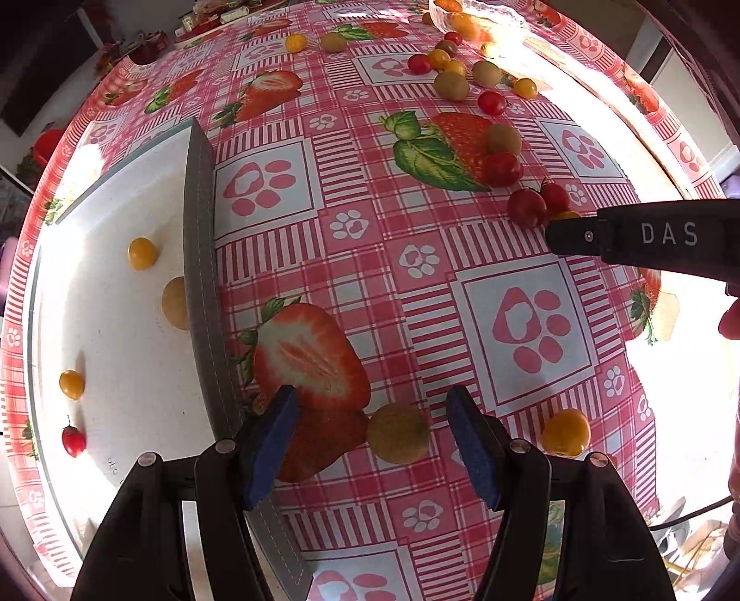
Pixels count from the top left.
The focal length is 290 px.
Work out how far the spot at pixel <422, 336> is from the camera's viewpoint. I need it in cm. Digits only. 13.0
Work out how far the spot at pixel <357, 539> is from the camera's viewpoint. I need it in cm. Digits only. 10.7
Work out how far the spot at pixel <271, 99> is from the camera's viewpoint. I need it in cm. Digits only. 17.5
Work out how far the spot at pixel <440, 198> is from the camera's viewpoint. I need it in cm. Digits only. 14.6
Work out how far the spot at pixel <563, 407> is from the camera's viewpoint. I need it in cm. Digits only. 11.8
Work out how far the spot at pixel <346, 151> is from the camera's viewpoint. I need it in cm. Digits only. 15.6
